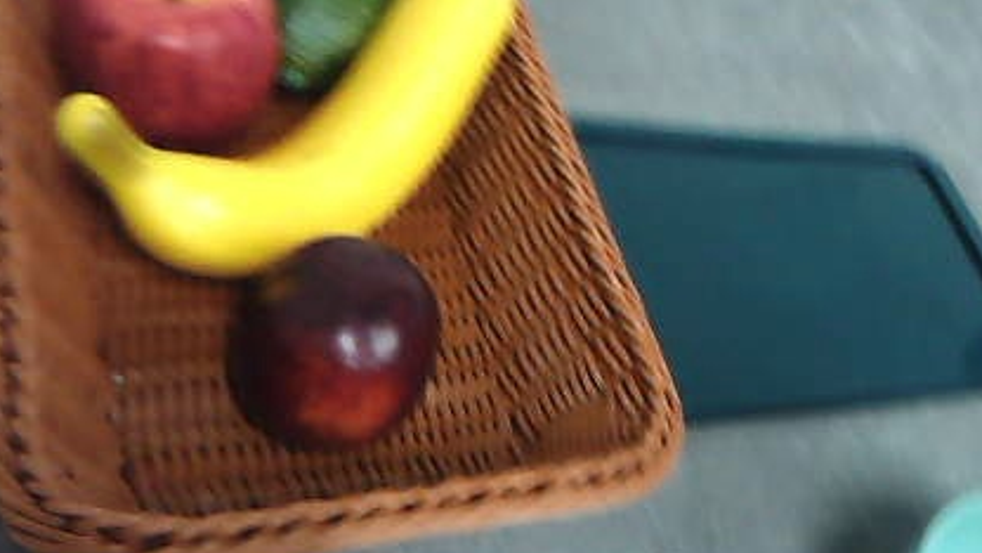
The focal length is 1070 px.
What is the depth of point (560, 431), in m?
0.371
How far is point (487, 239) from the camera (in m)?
0.410
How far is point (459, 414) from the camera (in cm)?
37.8
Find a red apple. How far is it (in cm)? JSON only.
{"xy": [171, 22], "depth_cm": 33.2}
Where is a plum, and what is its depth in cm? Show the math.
Pixel: (336, 341)
Endpoints: (335, 239), (335, 445)
Size in pixels = 445 - 239 = 206 px
Physical size: about 6.2 cm
Distance = focal length * physical size / size in pixels = 1070 * 6.2 / 206 = 32.2 cm
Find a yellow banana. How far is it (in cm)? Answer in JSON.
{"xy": [308, 126], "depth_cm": 37.2}
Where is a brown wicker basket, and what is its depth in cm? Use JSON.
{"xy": [581, 282], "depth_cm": 37.8}
